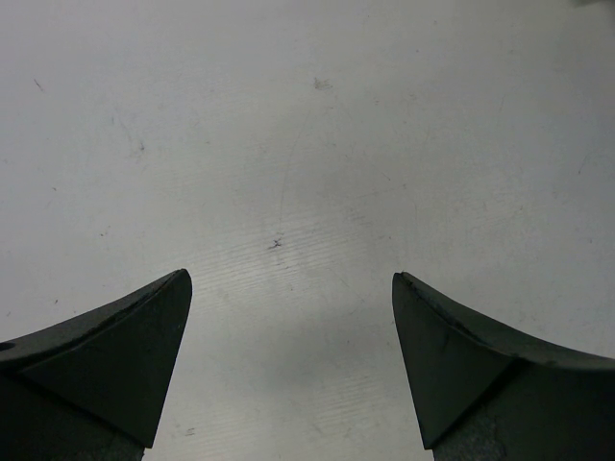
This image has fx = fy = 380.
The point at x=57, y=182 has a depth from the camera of 0.375m.
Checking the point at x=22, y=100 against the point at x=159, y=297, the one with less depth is the point at x=159, y=297.
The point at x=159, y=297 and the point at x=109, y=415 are 0.038m apart.
